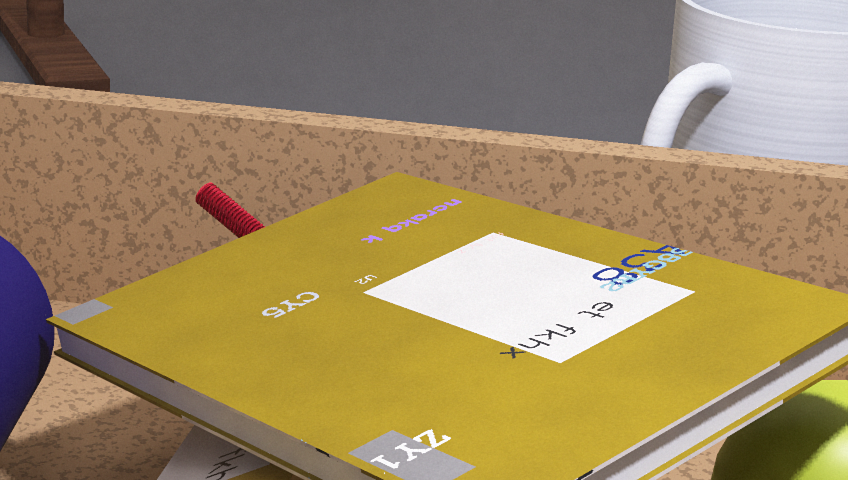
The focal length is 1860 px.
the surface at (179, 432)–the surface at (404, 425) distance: 6.4 inches
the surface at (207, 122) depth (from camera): 23.9 inches
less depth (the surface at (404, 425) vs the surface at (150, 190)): the surface at (404, 425)
